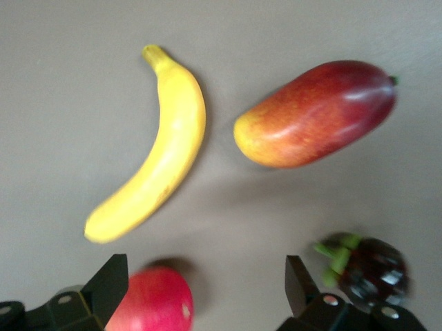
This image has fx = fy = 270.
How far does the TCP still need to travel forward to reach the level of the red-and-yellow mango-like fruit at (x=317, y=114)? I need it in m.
0.026 m.

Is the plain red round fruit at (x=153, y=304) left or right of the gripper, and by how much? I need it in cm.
Around 4.8 cm left.

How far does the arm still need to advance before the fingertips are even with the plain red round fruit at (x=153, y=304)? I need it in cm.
Estimated 5.3 cm.

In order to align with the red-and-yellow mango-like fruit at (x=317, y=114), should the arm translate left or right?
Going by the photo, right.

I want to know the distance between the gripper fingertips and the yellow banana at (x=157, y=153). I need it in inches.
approx 4.0 in

